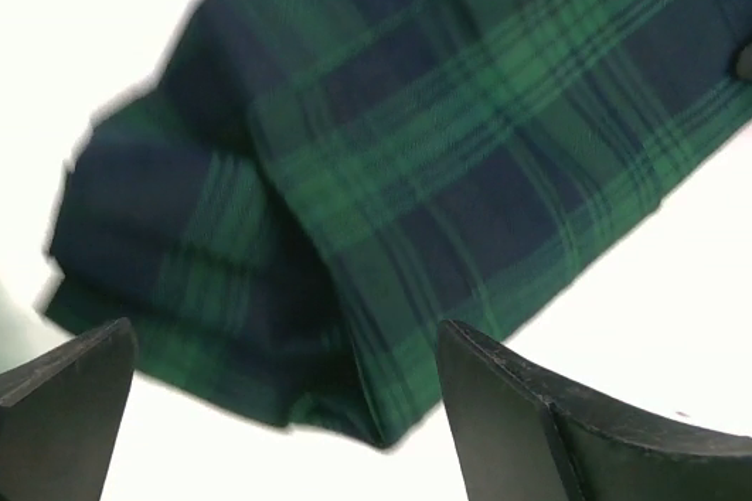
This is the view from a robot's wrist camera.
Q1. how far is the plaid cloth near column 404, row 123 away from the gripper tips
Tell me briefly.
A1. approx 10.5 cm

